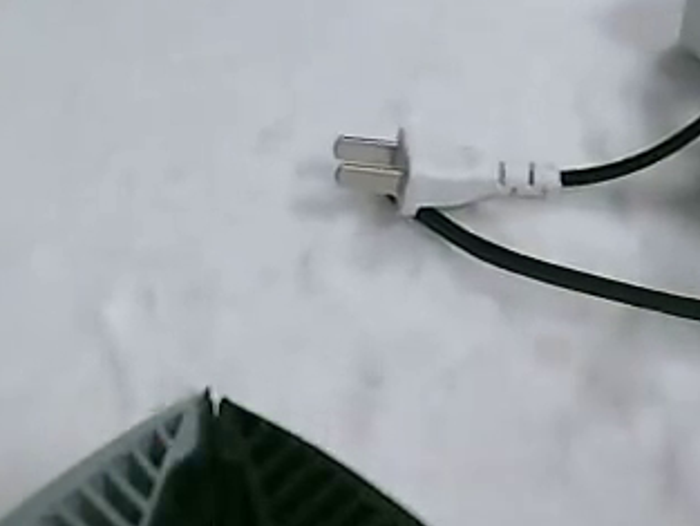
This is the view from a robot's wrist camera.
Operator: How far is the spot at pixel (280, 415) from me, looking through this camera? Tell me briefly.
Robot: About 20.8 cm.
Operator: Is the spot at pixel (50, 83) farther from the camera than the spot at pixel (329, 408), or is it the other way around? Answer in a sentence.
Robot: My answer is the spot at pixel (50, 83).
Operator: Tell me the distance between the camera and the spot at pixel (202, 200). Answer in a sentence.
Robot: The spot at pixel (202, 200) sits about 23.3 cm away.
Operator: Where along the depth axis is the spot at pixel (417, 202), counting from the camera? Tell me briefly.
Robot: Depth: 22.0 cm.
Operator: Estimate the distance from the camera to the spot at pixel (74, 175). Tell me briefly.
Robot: Close to 24.0 cm.
